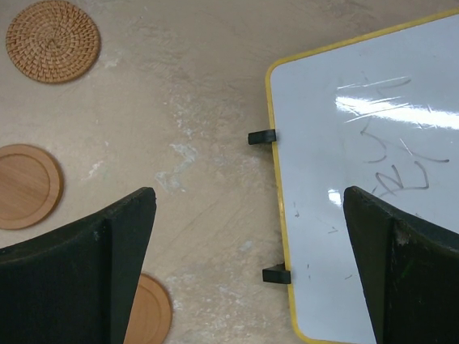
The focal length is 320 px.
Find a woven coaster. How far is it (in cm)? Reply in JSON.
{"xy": [53, 41], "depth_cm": 35.7}
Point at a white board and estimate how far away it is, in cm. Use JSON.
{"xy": [393, 114], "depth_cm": 29.4}
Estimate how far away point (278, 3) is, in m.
0.400
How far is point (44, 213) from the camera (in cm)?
33.0
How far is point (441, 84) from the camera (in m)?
0.277
